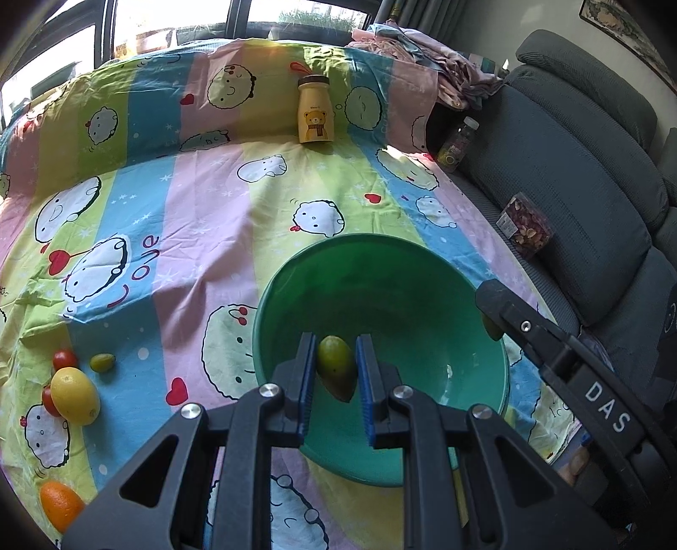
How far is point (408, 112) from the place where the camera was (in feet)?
1.782

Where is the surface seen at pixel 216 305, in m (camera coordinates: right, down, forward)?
(-0.108, 0.025, 0.209)

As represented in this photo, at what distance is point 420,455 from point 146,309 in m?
0.249

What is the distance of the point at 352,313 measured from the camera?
0.265 meters

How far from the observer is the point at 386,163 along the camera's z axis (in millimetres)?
498

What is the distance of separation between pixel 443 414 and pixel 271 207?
12.19 inches

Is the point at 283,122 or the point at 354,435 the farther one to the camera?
the point at 283,122

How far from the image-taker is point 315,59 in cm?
40.2

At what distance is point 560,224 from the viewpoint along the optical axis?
42.8 cm

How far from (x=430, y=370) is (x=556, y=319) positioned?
0.383 meters

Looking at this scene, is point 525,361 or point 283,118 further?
point 283,118

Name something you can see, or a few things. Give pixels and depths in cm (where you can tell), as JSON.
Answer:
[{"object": "green bowl", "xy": [423, 292], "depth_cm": 26.2}, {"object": "lemon", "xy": [75, 396]}, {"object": "yellow bear-print bottle", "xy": [315, 111], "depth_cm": 40.2}, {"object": "small green fruit", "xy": [337, 372], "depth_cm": 11.0}, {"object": "grey sofa", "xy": [593, 178]}, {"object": "clear drink bottle", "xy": [456, 146]}]

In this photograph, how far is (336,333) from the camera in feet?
0.821

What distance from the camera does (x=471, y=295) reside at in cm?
22.5

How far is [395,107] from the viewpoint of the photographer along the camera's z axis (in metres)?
0.527

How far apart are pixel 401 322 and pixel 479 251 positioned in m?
0.252

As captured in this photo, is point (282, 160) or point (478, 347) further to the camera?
point (282, 160)

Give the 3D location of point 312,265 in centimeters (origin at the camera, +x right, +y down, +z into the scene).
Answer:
(-2.4, -0.9, 22.0)
